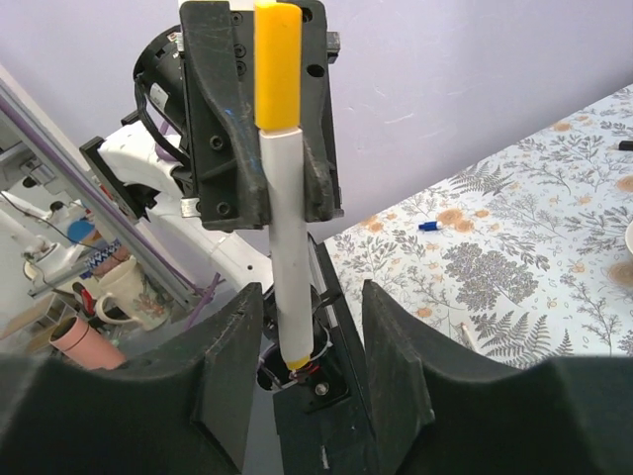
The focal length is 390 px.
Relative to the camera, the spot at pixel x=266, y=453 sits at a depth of 19.6 in.
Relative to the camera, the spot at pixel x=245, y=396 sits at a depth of 4.2 in.
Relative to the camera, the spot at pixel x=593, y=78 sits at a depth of 30.4 in.
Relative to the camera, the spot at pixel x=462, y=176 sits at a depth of 30.2 in.
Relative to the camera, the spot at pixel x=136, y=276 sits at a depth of 31.4 in.
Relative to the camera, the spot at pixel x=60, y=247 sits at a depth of 48.9 in.
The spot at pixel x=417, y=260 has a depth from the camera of 25.3 in.
